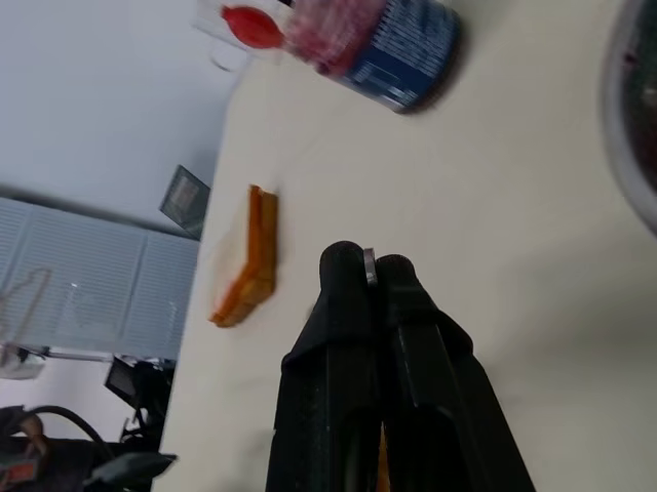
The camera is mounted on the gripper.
**Any idea how far the surface at (337, 147) is from the surface at (357, 330) (centimeters)? Answer in a sentence.**
The straight-line distance between the surface at (337, 147) and the surface at (357, 330) is 27.0 cm.

**I need to know: is the surface at (530, 18) nearer the camera than the surface at (357, 330) is?**
no

**Is the distance from the camera to the surface at (529, 114) greater than the distance to the surface at (337, 147)?**
no

**In this image, is the surface at (655, 239) over 6.8 cm away from the camera?**
yes

**Guess how far the surface at (547, 425) is from the lens. Measure in centimeters. Answer in a sentence.**
In this image, the depth of the surface at (547, 425) is roughly 12.3 cm.

